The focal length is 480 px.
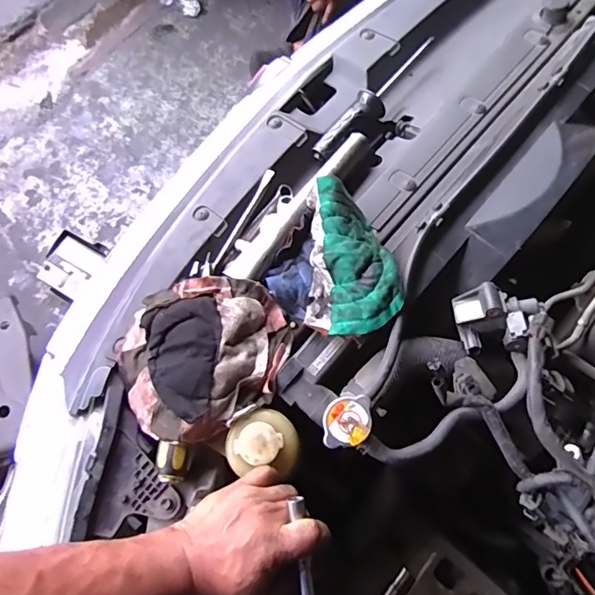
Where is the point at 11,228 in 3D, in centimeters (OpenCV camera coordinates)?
(-110.6, -26.8, 183.7)

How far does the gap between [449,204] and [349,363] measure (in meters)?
0.21

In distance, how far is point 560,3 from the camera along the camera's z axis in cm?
64.9

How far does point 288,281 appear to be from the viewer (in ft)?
1.68

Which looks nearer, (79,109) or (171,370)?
(171,370)

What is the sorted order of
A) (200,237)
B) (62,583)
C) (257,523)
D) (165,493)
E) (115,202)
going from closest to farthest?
1. (62,583)
2. (257,523)
3. (165,493)
4. (200,237)
5. (115,202)

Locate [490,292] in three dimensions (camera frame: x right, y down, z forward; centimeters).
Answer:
(20.0, -0.5, 49.4)

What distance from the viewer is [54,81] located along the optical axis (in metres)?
2.21

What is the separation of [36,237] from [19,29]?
3.534 feet

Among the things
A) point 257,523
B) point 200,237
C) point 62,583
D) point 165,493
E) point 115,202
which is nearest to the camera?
point 62,583

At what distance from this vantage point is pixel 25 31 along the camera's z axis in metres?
2.20

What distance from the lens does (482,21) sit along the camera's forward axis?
0.68 m

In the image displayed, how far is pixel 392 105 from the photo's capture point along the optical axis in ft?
2.16

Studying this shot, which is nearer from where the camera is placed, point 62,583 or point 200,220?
point 62,583

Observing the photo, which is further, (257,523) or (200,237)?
(200,237)

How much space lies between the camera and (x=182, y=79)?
2.04 m

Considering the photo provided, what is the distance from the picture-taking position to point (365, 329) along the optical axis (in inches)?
18.70

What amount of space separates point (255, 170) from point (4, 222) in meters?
1.65

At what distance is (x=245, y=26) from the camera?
225.0 cm

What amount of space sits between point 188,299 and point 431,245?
0.27 meters

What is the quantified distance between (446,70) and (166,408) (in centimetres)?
57.5

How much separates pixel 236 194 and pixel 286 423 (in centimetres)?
28.5

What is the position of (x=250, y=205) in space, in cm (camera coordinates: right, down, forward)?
(-5.9, -11.5, 59.3)
